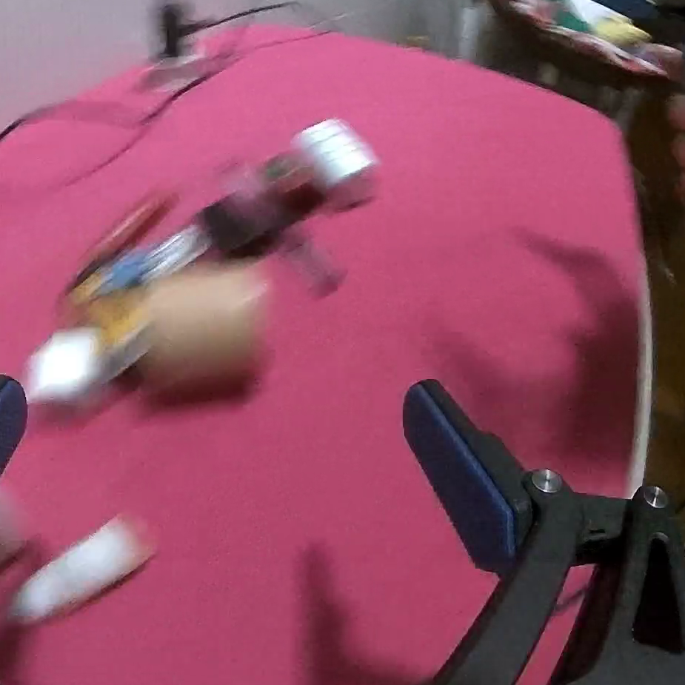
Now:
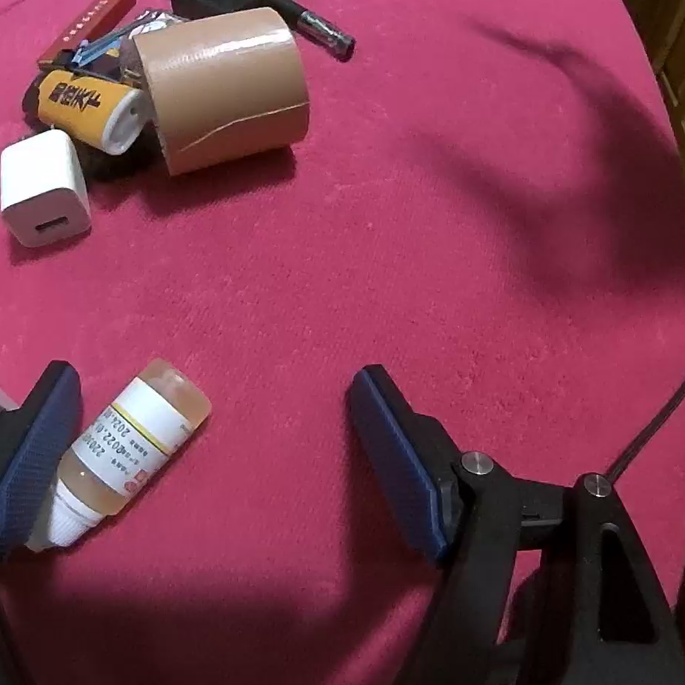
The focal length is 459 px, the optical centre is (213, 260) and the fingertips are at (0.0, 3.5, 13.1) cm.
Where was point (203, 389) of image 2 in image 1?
[145, 556]
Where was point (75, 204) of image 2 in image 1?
[88, 397]
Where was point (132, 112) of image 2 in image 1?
[142, 338]
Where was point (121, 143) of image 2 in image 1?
[131, 357]
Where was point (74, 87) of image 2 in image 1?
[108, 296]
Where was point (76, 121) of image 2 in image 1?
[105, 324]
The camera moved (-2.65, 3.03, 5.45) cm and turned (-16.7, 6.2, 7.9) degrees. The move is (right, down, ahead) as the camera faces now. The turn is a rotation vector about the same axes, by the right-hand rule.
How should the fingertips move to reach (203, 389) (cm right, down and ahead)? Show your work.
Match in image 1: (145, 556)
Lens distortion: noticeable, but triangulation still works here
With the camera's turn undone = (145, 556) rotated by (16.7, -6.2, -7.9) degrees = (134, 405)
Parallax in x = 134 - 203 = -69 px
Pixels from centre = 134 - 213 = -79 px
Depth = (focal length * move right - pixels from centre * move ahead) / parallax = (459 * (-2.65) - (-79) * 5.45) / (-69) = (-1216.35 - (-430.55)) / (-69) = -785.8 / (-69) = 11.4 cm
Right of the camera = (x - centre x) * depth / focal length = (203 - 213) * 11.4 / 459 = -0.2 cm
Down from the camera = (y - centre y) * depth / focal length = (389 - 260) * 11.4 / 459 = 3.2 cm
From the fingertips = (right, down, depth) - fingertips = (-0.2, 3.2, 11.4) - (0.0, 3.5, 13.1) = (-0.2, -0.3, -1.7) cm
Between the fingers? yes
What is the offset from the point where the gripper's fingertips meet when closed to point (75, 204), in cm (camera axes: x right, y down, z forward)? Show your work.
Match in image 1: (88, 397)
Lens distortion: too large to triangulate
Depth ~ 14.3 cm
Right of the camera ~ -4.5 cm
Down from the camera ~ -1.8 cm
From the fingertips = (right, down, depth) - fingertips = (-4.5, -1.8, 14.3) - (0.0, 3.5, 13.1) = (-4.5, -5.3, 1.2) cm
Between the fingers? no
